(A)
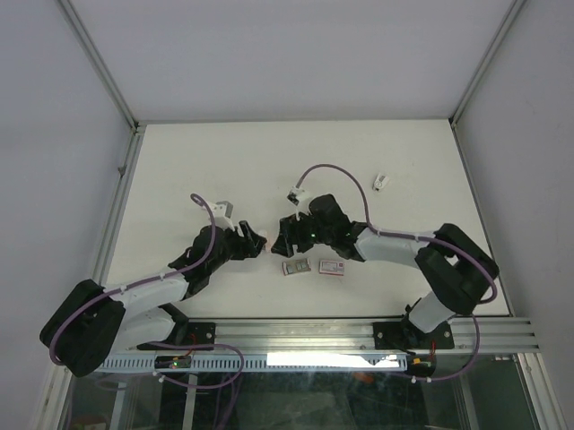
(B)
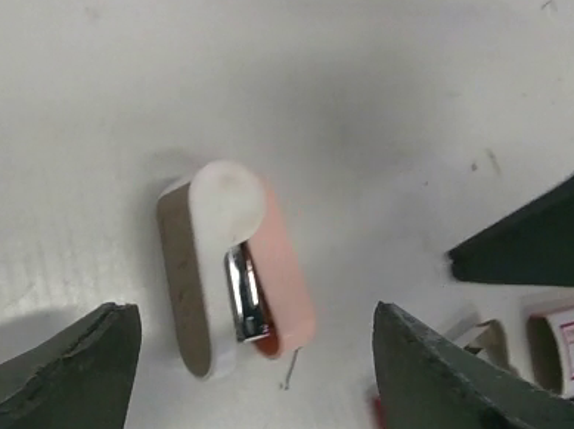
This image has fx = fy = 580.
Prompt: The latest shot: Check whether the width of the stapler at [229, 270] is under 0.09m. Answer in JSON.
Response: {"result": true}

